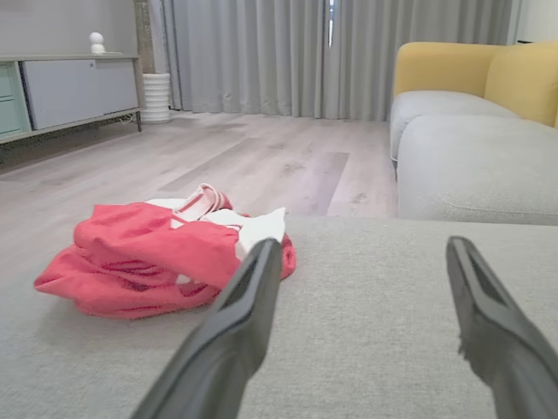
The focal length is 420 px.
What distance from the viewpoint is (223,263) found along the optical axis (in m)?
0.294

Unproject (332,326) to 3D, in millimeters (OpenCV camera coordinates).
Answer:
(38, 83, 295)

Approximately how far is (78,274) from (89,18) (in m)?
3.240

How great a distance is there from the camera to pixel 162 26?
3.920 meters

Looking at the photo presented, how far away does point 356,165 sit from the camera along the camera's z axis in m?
2.224

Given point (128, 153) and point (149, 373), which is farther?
point (128, 153)

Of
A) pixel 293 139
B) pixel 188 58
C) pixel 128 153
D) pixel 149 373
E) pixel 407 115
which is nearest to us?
pixel 149 373

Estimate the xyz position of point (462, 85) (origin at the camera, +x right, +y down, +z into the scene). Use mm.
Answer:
(1223, -836, 2637)

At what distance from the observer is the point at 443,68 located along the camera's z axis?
104.50 inches

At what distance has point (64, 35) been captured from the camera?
2873 millimetres

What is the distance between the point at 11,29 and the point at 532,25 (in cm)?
318.2

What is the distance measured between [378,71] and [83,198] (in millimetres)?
2711

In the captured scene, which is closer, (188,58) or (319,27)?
(319,27)

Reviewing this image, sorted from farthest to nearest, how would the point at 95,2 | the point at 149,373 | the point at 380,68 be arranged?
the point at 380,68 > the point at 95,2 > the point at 149,373

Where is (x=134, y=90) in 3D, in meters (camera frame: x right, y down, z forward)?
(-0.929, -0.785, 2.977)

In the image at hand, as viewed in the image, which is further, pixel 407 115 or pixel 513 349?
pixel 407 115

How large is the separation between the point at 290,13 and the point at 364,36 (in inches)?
25.91

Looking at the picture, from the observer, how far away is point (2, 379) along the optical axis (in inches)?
11.22

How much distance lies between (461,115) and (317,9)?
7.965ft

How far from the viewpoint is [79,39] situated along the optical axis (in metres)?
2.998

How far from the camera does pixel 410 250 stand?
1.297 ft

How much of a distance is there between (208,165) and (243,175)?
27.5 cm

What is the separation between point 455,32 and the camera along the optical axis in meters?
3.347
